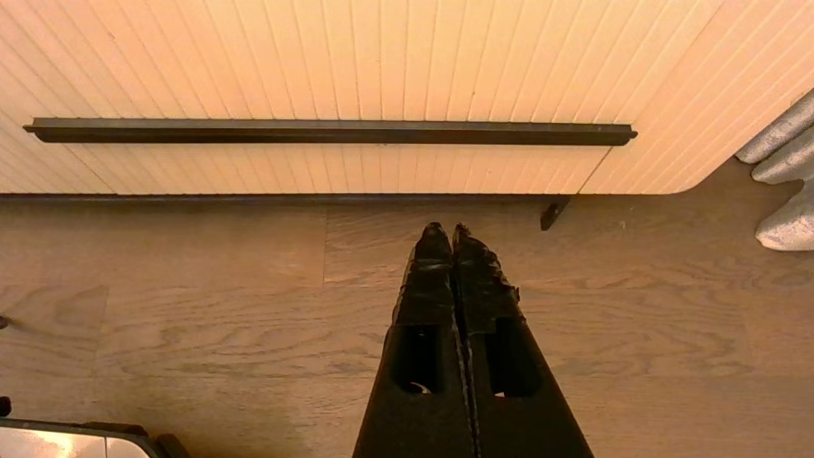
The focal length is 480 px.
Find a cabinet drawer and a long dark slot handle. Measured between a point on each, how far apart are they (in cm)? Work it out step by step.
Cabinet drawer: pixel (344, 75), depth ≈ 44.9 cm
Long dark slot handle: pixel (327, 132), depth ≈ 50.9 cm
Difference across the image ≈ 4.4 cm
Depth difference = 50.9 − 44.9 = 6.0 cm
Straight-line distance = √(difference across the image² + depth difference²) = √(4.4² + 6.0²) = 7.4 cm
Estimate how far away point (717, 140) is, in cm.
54.1
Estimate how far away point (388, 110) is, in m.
0.492
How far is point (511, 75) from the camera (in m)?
0.446
